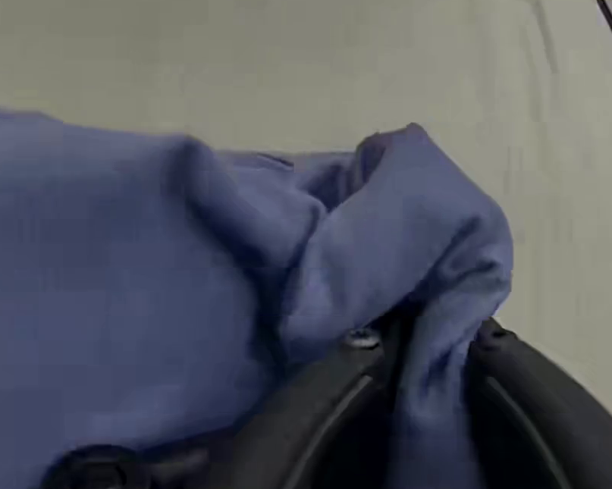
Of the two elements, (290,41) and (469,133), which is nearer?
(290,41)

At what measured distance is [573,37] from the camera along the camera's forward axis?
30.4 centimetres

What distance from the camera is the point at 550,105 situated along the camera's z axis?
23.6 centimetres

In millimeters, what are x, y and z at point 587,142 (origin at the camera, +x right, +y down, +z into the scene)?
(201, -66, 258)

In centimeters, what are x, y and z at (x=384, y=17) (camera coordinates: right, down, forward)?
(3.1, -9.6, 16.4)

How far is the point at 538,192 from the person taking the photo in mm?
203

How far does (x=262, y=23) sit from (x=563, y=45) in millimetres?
287

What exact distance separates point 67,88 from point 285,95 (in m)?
0.066

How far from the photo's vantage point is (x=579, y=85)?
27.6cm

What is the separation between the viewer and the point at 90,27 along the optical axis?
100 millimetres

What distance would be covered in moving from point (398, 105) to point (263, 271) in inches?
3.66

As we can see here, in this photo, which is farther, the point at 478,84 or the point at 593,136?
the point at 593,136

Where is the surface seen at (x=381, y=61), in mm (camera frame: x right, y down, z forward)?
(28, -72, 158)

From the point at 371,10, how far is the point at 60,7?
0.123 metres

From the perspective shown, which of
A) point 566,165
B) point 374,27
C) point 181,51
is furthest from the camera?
point 566,165

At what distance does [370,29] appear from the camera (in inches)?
6.24

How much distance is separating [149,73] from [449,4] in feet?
0.560

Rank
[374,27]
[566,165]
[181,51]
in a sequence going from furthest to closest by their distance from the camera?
1. [566,165]
2. [374,27]
3. [181,51]

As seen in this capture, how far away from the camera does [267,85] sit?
0.128 m

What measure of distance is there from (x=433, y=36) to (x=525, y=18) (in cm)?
13.1

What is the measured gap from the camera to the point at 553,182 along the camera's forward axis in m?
0.216

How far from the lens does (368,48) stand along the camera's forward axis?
0.155 metres

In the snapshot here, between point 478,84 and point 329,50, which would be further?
point 478,84
